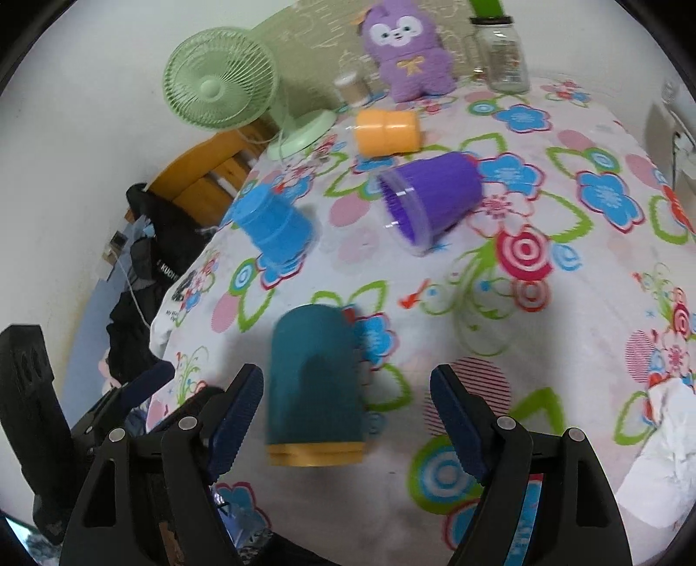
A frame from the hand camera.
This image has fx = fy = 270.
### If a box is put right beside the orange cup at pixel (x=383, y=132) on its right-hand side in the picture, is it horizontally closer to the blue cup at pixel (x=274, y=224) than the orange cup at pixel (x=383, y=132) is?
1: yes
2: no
2

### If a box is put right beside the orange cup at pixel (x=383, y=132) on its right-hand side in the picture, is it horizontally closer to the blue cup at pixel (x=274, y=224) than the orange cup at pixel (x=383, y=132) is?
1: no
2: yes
1

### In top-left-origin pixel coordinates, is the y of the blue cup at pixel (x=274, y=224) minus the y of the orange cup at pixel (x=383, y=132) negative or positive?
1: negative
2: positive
2

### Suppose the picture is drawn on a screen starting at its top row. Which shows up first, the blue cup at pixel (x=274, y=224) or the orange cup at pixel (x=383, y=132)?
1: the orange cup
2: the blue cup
1

